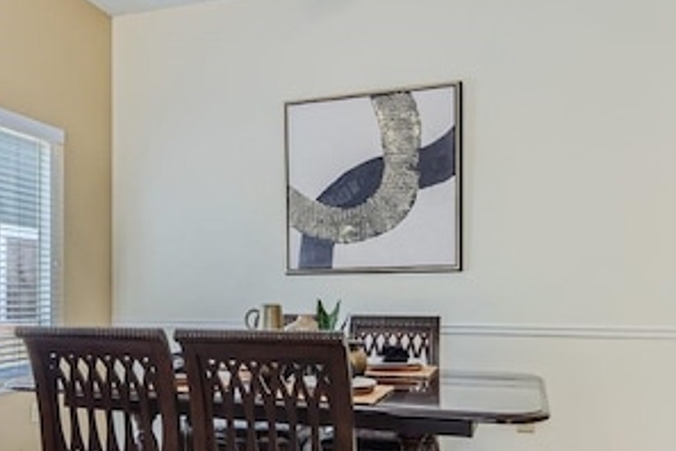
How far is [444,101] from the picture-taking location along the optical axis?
3.69 m

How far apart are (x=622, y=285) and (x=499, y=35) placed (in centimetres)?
144

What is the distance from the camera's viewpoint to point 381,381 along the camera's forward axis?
2.24 meters

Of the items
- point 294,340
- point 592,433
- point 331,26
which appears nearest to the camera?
point 294,340

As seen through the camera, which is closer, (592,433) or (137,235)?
(592,433)

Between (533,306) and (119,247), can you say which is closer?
(533,306)

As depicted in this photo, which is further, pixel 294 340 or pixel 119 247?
pixel 119 247

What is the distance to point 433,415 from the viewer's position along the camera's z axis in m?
1.71

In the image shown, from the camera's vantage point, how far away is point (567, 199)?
3.50 m

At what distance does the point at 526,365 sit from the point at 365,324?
38.0 inches

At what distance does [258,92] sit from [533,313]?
6.64 ft

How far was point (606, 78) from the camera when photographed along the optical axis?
3514mm

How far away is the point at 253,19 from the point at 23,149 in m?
1.54

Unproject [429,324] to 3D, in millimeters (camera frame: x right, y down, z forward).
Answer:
(404, 457, 3011)

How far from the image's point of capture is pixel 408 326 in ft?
9.93

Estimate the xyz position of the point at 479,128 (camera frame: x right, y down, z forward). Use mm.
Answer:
(733, -492, 3652)

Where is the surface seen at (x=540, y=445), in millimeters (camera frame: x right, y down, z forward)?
(1039, 1143, 3407)

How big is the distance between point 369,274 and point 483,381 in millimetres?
1492

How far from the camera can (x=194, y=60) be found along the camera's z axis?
166 inches

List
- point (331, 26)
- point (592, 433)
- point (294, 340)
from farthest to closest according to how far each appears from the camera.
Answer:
point (331, 26) > point (592, 433) > point (294, 340)

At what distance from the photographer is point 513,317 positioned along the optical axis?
11.5ft

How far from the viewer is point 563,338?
3438mm

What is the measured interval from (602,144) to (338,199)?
1.38m
